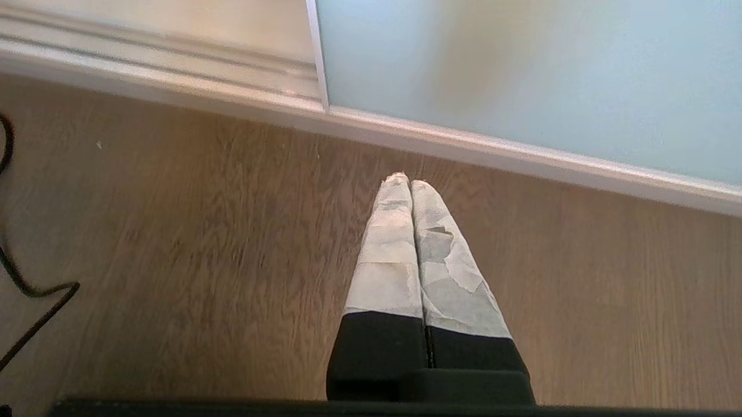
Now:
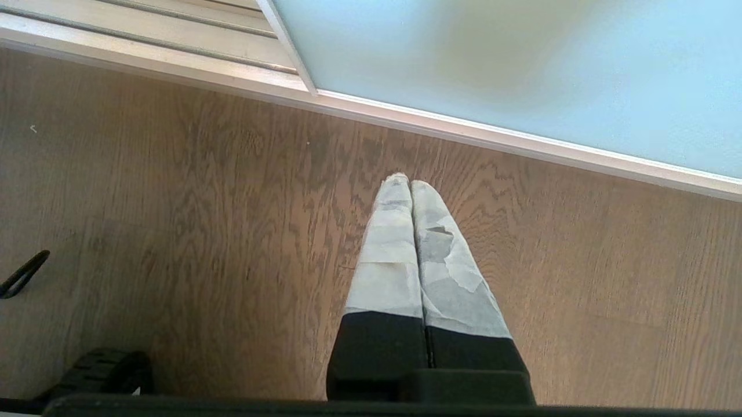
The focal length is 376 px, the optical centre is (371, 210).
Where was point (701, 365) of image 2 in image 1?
[667, 343]
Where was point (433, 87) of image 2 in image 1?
[414, 89]
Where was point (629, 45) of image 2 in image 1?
[526, 27]
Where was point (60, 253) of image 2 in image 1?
[99, 243]
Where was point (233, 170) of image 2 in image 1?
[256, 176]
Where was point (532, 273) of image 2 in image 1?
[506, 259]
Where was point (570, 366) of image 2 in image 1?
[551, 345]
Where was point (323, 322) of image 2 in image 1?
[327, 306]
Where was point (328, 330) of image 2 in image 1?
[331, 314]
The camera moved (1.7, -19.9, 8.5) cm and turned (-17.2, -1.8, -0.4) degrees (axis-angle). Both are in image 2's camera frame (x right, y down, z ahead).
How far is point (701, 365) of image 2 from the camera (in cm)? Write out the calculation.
Same point in image 1: (667, 343)
Lens distortion: small
Corrected for the turn = (667, 343) rotated by (17.2, 1.8, 0.4) degrees = (668, 229)
Shift in y = 229 - 365 = -136 px
Pixels from centre = 229 - 210 = 19 px
Depth = (focal length · move down - pixels from centre · move ahead) / shift = (376 · (-19.9) - 19 · 8.5) / (-136) = (-7482.4 - 161.5) / (-136) = -7643.9 / (-136) = 56.2 cm
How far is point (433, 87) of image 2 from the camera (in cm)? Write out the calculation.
Same point in image 1: (414, 89)
Lens distortion: small
Corrected for the turn = (414, 89) rotated by (17.2, 1.8, 0.4) degrees = (436, -54)
Shift in y = -54 - 87 = -141 px
Pixels from centre = -54 - 210 = -264 px
Depth = (focal length · move down - pixels from centre · move ahead) / shift = (376 · (-19.9) - (-264) · 8.5) / (-141) = (-7482.4 - (-2244)) / (-141) = -5238.4 / (-141) = 37.2 cm
